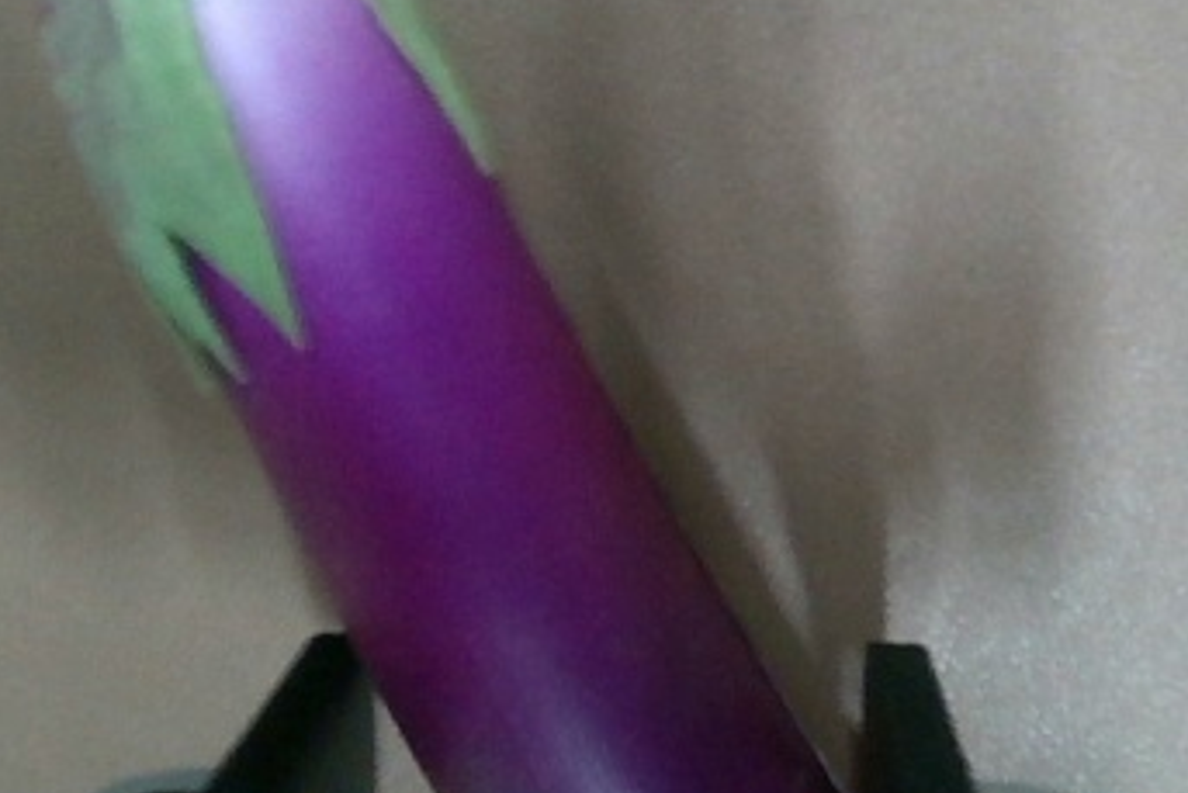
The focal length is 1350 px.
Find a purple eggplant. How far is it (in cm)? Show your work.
Pixel: (282, 147)
Opposite edges: (249, 433), (542, 276)
Apparent span = √((542 − 249)² + (433 − 276)²) = 332 px
Real span ≈ 3.1 cm
Distance = focal length × real span / apparent span = 1350 × 3.1 / 332 = 12.6 cm
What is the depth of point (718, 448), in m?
0.16
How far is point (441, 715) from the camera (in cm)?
12.9
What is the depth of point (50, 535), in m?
0.17
